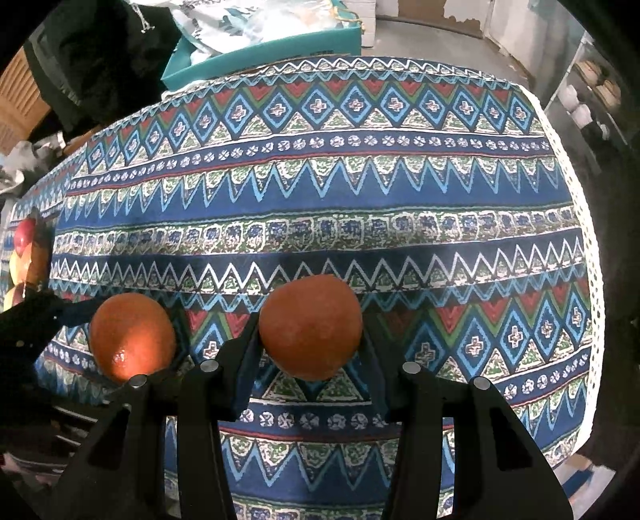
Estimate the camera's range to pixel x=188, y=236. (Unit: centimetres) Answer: ~18.4cm
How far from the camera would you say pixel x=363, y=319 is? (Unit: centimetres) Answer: ~10.8cm
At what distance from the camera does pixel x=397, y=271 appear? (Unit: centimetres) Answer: ~15.6cm
